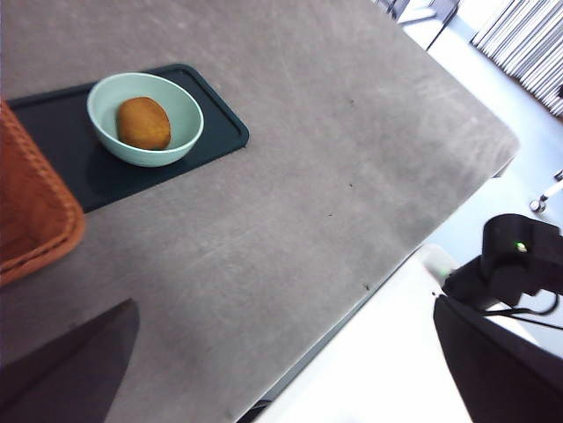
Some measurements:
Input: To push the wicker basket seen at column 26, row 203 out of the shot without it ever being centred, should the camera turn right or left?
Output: right
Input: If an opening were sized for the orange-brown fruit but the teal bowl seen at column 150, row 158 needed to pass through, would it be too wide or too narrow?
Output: too narrow
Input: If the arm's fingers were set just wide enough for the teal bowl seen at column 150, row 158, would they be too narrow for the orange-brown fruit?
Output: no
